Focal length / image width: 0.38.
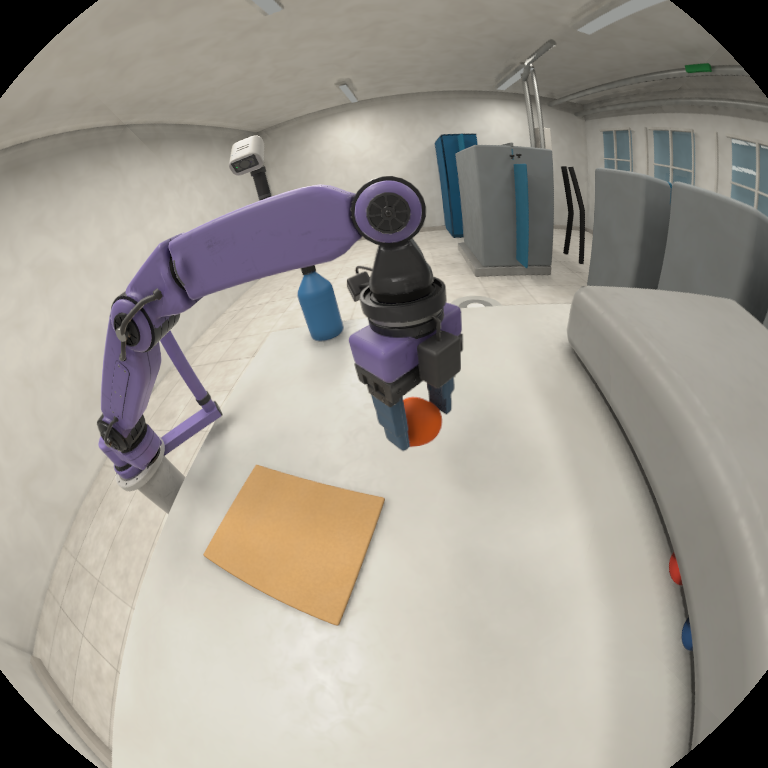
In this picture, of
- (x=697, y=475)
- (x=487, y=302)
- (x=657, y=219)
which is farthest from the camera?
(x=487, y=302)

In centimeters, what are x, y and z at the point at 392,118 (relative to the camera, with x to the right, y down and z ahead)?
(18.1, -566.3, 430.7)

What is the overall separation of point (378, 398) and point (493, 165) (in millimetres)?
3500

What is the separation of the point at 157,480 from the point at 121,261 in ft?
11.003

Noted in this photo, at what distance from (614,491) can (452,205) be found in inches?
225.63

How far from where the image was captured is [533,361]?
2.098 ft

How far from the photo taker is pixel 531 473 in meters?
0.427

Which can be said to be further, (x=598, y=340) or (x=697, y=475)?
(x=598, y=340)

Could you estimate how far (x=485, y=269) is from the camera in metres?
3.289

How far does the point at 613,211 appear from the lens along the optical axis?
170.5 cm

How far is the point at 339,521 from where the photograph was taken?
0.418 m

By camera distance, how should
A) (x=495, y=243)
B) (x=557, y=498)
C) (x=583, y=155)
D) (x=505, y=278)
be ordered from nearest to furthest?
1. (x=557, y=498)
2. (x=495, y=243)
3. (x=505, y=278)
4. (x=583, y=155)

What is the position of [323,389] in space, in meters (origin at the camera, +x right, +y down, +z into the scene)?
(-0.147, 0.013, 0.692)

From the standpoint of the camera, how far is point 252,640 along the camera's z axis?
0.273m

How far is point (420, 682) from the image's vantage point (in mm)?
219

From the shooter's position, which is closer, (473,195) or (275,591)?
(275,591)

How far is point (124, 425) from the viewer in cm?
32.5

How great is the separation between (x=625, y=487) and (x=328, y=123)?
7323 millimetres

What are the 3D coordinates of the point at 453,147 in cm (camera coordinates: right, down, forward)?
(127.2, -433.0, 392.9)

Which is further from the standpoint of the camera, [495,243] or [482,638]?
[495,243]

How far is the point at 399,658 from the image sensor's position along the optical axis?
250 millimetres

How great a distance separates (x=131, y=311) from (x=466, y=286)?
341.3 centimetres

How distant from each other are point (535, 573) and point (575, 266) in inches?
179.90
